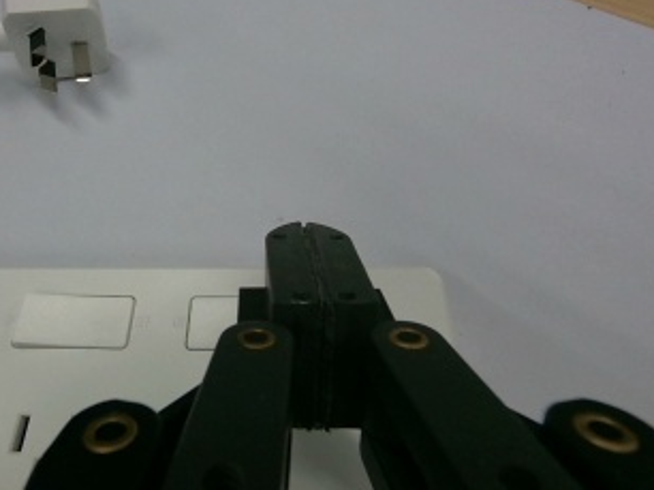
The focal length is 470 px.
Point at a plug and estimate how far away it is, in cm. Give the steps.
Position in the image: (54, 16)
Opposite edges: (9, 42), (101, 23)
Size in pixels = √((101 − 9)² + (42 − 23)²) = 94 px
True size ≈ 3.5 cm
Depth = focal length × true size ÷ size in pixels = 470 × 3.5 ÷ 94 = 17.5 cm
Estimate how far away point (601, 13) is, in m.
0.203
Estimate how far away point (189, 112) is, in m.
0.185
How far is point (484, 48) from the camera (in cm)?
19.5
